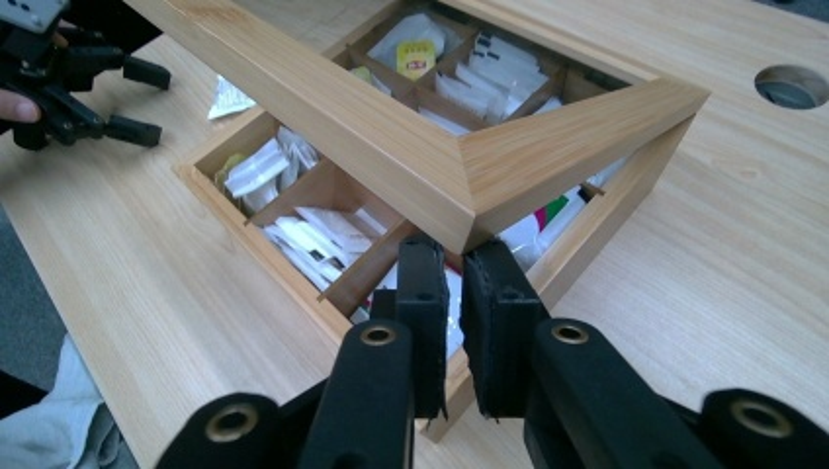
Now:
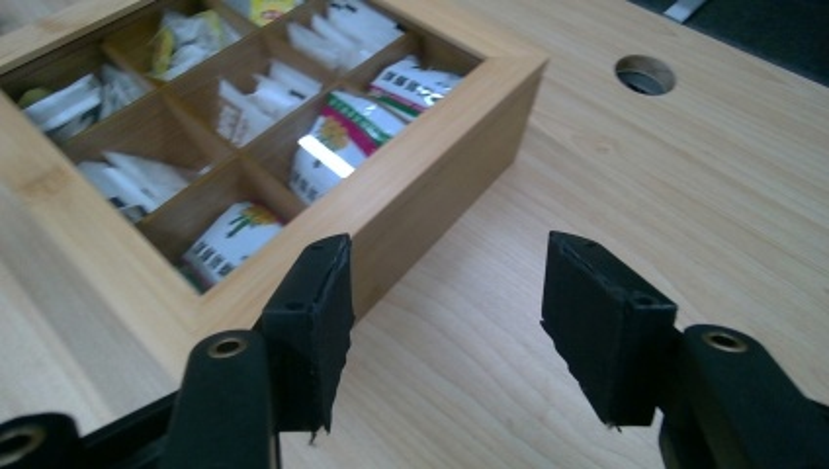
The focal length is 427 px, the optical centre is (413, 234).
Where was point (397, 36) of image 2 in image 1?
[543, 80]
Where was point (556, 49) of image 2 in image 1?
[685, 67]
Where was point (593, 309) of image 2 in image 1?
on the gripper
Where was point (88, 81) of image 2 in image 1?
[276, 144]
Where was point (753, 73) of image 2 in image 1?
out of view
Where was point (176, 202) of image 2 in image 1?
[368, 254]
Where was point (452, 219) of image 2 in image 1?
[596, 253]
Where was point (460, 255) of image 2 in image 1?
[606, 288]
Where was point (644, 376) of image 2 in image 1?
on the gripper
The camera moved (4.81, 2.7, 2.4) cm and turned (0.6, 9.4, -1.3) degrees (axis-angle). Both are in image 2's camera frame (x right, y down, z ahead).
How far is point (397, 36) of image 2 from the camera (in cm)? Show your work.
In image 1: (543, 80)
Lens distortion: small
With the camera's turn undone = (543, 80) rotated by (-0.6, -9.4, 1.3) degrees = (472, 93)
Disparity in x = 472 - 397 = 75 px
Pixels from centre = 472 - 413 = 59 px
Depth = (focal length * move right - pixels from centre * move ahead) / disparity = (427 * 4.81 - 59 * 2.4) / 75 = (2053.87 - 141.6) / 75 = 1912.27 / 75 = 25.5 cm
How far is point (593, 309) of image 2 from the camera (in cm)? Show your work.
In image 1: it moves with the camera, so can't triangulate
Estimated depth ≈ 7.8 cm
